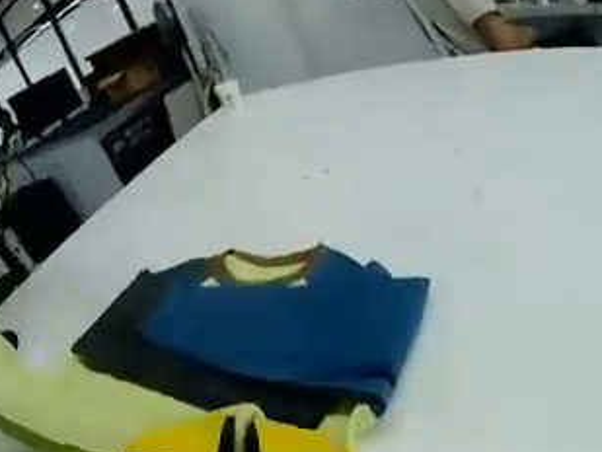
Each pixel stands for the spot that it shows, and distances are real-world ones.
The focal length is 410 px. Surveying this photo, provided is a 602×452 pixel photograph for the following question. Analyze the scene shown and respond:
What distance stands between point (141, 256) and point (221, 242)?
6.9 cm

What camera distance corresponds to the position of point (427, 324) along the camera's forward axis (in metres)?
0.202

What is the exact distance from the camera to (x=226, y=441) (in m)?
0.091

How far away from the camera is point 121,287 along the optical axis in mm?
279

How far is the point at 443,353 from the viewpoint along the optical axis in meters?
0.190

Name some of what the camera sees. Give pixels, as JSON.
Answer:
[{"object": "white table", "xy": [595, 230]}, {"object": "dark grey template", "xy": [112, 339]}, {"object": "garment", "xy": [49, 402]}]

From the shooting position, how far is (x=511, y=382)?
0.556ft

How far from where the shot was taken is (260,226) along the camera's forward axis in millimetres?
278

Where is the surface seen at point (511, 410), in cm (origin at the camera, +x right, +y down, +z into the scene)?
(10.2, 8.4, 16.1)

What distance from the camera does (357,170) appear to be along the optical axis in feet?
0.931

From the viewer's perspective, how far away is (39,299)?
30.6 centimetres

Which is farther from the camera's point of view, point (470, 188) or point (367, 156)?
point (367, 156)

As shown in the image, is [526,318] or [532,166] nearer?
[526,318]

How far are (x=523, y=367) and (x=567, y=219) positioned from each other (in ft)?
0.314

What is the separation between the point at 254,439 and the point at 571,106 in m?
0.318

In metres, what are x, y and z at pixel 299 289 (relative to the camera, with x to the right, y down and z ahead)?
(-0.001, 0.035, 0.226)

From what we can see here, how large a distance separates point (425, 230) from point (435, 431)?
11.5cm

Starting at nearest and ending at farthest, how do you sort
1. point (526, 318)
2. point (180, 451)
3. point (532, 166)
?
1. point (180, 451)
2. point (526, 318)
3. point (532, 166)
